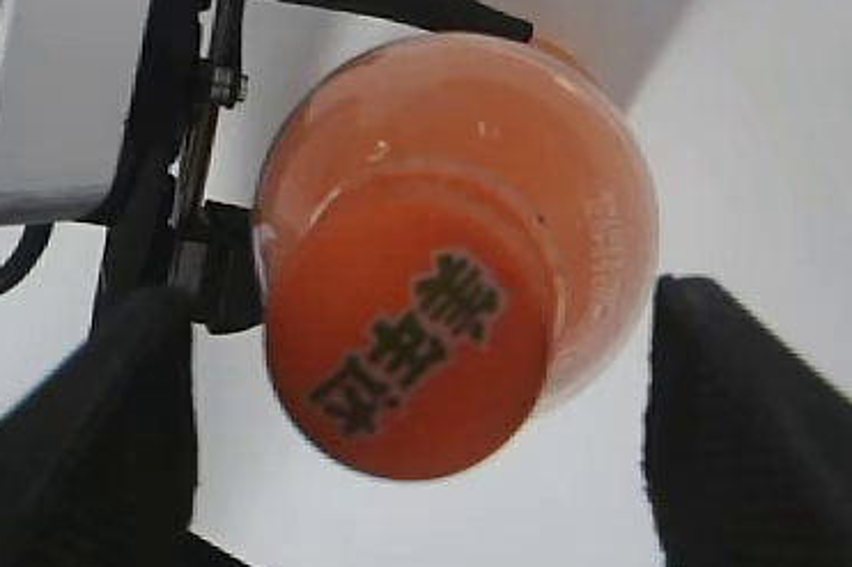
The sideways and vertical offset from the gripper's axis to the cap seen at (426,336) is zero centimetres to the right and one centimetre up.
